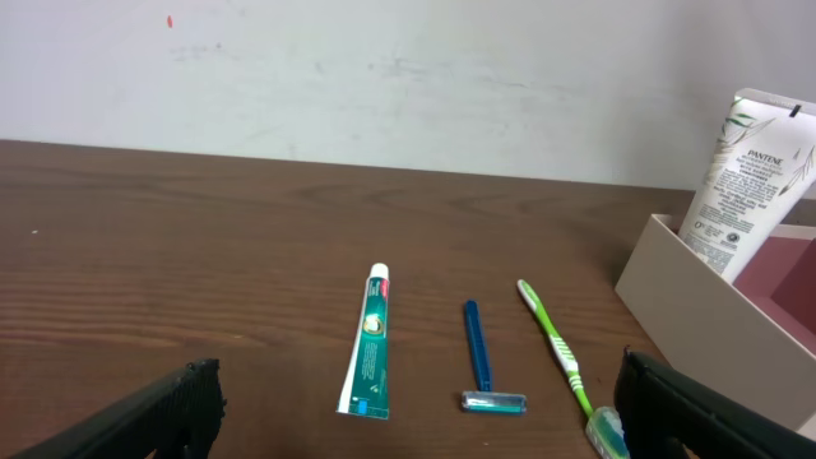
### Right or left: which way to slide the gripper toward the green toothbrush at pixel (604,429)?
right

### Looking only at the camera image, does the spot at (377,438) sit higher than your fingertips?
no

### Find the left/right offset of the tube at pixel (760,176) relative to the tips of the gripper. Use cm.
right 25.4 centimetres

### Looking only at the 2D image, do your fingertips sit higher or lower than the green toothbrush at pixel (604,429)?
higher

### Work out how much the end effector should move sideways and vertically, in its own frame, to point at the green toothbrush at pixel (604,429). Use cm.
right 12.5 centimetres / down 15.9 centimetres

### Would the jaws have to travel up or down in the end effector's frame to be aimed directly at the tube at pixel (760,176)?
down

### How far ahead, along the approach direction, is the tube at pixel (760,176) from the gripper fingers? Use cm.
21.5 centimetres

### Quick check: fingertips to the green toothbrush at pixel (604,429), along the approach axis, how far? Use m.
0.111 metres

